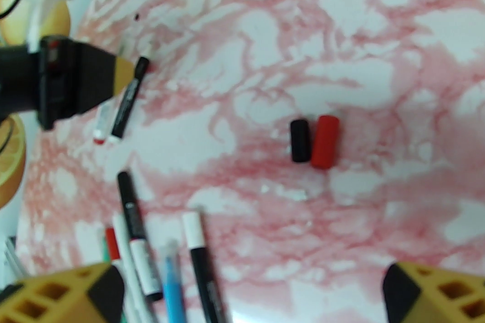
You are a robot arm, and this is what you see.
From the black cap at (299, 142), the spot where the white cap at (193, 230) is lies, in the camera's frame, 8.4 cm left, 7.4 cm down and 2.1 cm forward.
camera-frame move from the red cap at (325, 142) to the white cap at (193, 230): 10.1 cm left, 7.4 cm down and 3.1 cm forward
